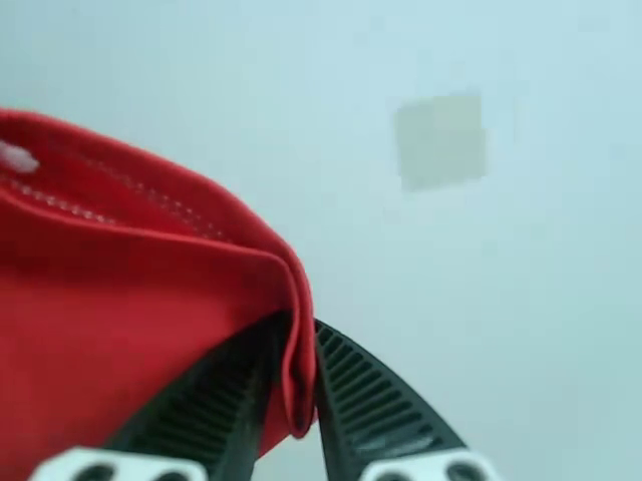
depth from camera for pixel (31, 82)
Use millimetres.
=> 263 millimetres
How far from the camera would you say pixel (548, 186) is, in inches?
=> 12.8 inches
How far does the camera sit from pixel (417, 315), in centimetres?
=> 34.0 centimetres
